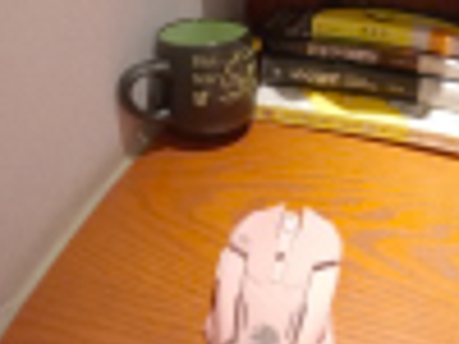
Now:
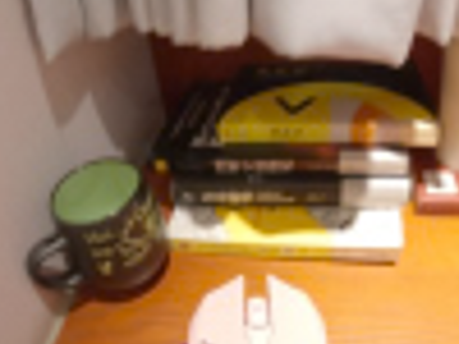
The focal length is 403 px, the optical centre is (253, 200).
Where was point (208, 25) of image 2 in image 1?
out of view
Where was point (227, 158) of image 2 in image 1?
[318, 44]
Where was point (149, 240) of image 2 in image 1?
[245, 85]
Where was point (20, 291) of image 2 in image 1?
[105, 106]
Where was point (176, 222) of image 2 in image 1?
[263, 94]
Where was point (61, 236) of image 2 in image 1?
[164, 60]
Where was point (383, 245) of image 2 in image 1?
[454, 135]
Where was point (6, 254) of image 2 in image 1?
[106, 63]
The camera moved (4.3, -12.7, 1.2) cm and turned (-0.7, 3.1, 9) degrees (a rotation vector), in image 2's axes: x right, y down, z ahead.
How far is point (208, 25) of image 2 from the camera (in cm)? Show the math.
In image 1: out of view, so can't triangulate
Estimated depth ≈ 22.4 cm
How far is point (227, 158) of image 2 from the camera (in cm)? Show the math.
In image 1: (318, 44)
Lens distortion: too large to triangulate
Estimated depth ≈ 36.2 cm
